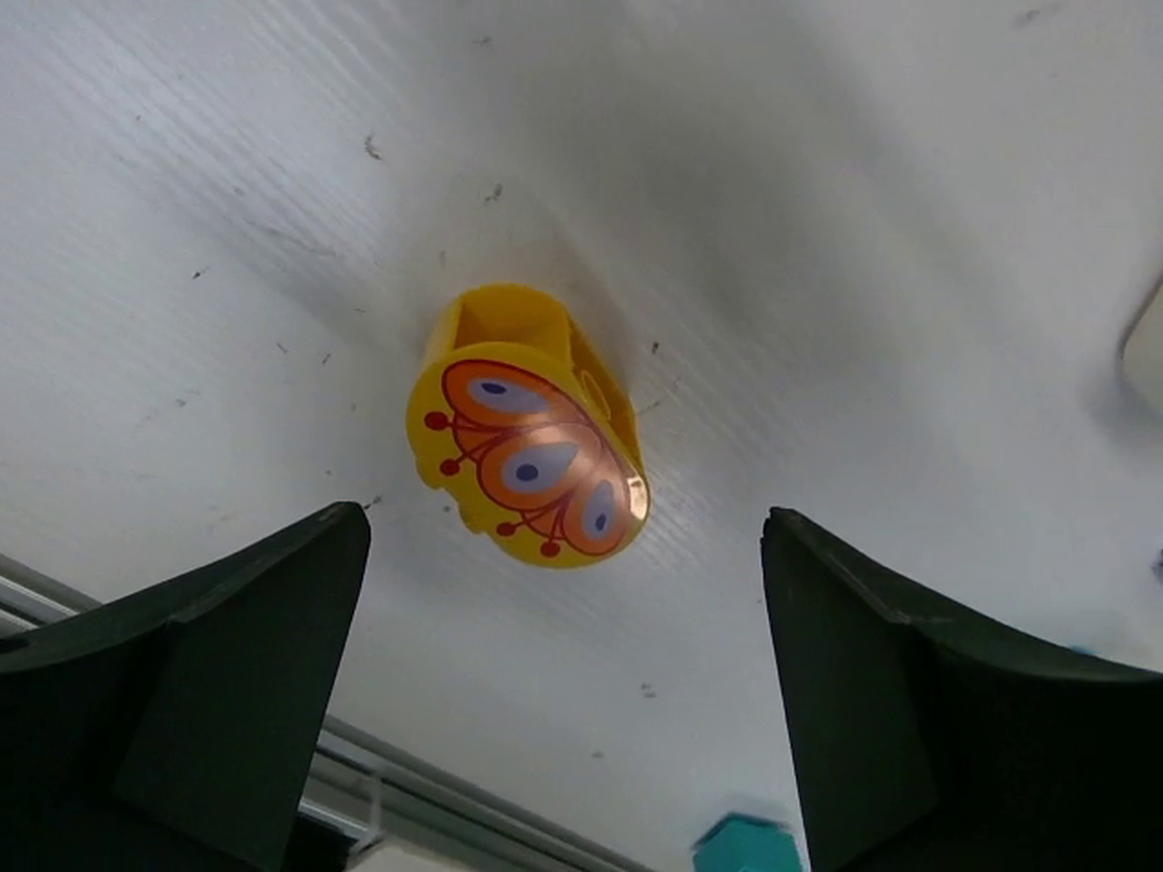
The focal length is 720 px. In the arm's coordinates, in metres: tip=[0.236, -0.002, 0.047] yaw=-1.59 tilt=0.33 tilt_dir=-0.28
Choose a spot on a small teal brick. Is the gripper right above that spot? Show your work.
Small teal brick: at (740, 843)
Spot straight below the gripper: (550, 499)
Gap right in the image: about 0.073 m
Gap up in the image: about -0.194 m
Image right, in the arm's axes = (cos(yaw), sin(yaw)) = (cos(-1.59), sin(-1.59)) = (-0.019, -1.000)
Image up, in the arm's axes = (-sin(yaw), cos(yaw)) = (1.000, -0.019)
Move = gap right * image right + gap up * image up = 0.073 * (-0.019, -1.000) + (-0.194) * (1.000, -0.019) = (-0.195, -0.069) m
Goal = tip + move = (0.236, -0.002) + (-0.195, -0.069) = (0.041, -0.071) m
Distance to move = sqrt((-0.195)^2 + (-0.069)^2) = 0.207 m
Lined up (within 0.02 m)? 0.207 >= 0.02, so no
